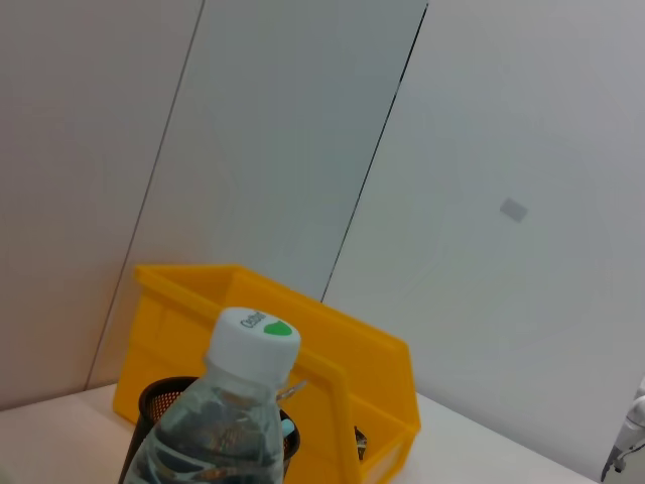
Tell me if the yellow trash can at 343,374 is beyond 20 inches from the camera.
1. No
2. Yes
1. No
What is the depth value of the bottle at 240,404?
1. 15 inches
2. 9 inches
2. 9 inches
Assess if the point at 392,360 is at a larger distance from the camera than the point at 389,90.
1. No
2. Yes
1. No
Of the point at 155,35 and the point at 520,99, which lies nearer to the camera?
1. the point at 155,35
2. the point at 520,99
1. the point at 155,35
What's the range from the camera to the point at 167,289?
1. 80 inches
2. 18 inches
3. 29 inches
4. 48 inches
2. 18 inches
